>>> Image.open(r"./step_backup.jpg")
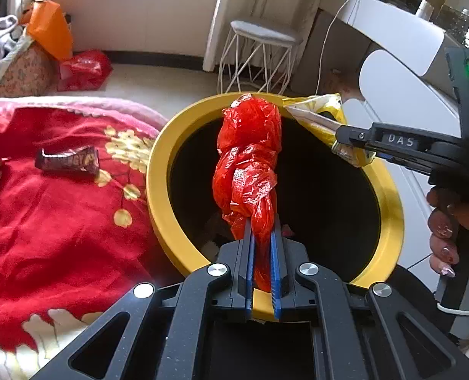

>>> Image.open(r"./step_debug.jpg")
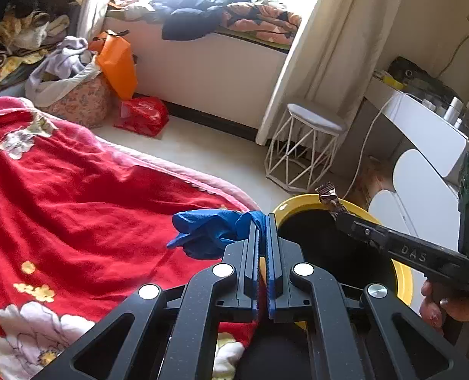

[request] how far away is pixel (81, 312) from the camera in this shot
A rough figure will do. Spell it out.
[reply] eighteen centimetres
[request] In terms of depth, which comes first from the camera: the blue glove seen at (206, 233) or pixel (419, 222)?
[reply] the blue glove seen at (206, 233)
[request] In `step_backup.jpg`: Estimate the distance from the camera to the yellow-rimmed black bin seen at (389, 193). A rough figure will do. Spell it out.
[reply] twenty-three centimetres
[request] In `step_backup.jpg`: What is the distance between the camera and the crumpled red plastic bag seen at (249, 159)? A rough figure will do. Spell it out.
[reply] fourteen centimetres
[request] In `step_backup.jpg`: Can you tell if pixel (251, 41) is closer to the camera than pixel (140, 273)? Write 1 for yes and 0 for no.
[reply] 0
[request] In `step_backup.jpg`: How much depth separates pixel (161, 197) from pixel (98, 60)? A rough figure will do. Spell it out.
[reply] eighty-nine centimetres
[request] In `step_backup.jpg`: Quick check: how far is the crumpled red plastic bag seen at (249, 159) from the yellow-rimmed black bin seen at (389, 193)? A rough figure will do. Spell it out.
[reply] twenty centimetres
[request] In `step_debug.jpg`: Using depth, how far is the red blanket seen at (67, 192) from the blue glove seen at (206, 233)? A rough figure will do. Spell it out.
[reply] twenty-six centimetres
